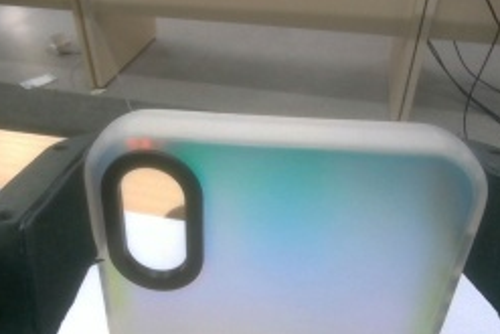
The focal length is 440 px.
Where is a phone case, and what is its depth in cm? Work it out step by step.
Pixel: (337, 203)
Opposite edges: (96, 240), (470, 240)
Size in pixels = 470 − 96 = 374 px
True size ≈ 7.0 cm
Depth = focal length × true size ÷ size in pixels = 440 × 7.0 ÷ 374 = 8.2 cm
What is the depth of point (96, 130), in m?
1.557
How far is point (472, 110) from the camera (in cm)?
164.8
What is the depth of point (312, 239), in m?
0.082
